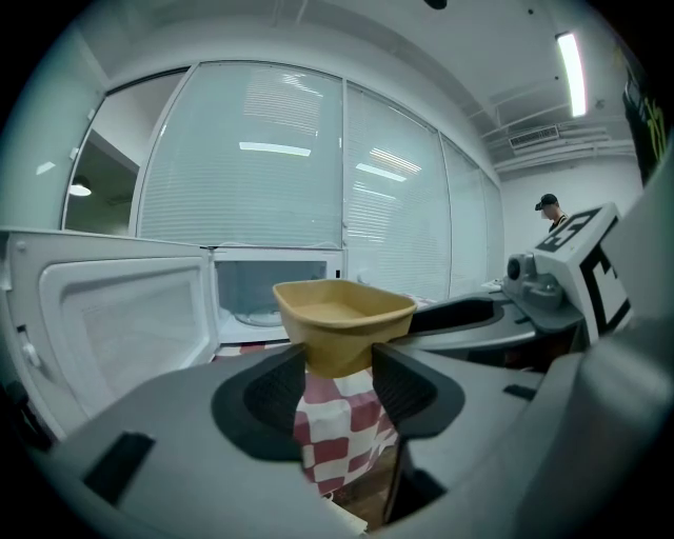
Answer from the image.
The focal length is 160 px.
Between the spot at [337, 236] and the spot at [216, 197], how far is it? Measure in cm. Tell me briefly.
Answer:
They're about 62.0 cm apart.
Is the spot at [191, 259] farther from the camera than the spot at [442, 281]? Return a boolean.
Answer:
false
Let me know the depth of the spot at [225, 325]. Measure in cm. Tell me briefly.
Answer:
About 35.8 cm.
Estimate the distance that separates the spot at [341, 350] and the spot at [442, 281]. Measure in cm. Tell me briefly.
Answer:
I get 148.0 cm.
Given 40 cm, is the spot at [216, 197] nearer the camera than that? Return a boolean.
Answer:
false
What's the range from the camera to the spot at [431, 134]? Measure in cm. Tell me briefly.
Answer:
I'd say 115.8 cm.
distance from camera to the spot at [337, 236]? Measure in cm. Tell me briefly.
Answer:
Approximately 82.9 cm.
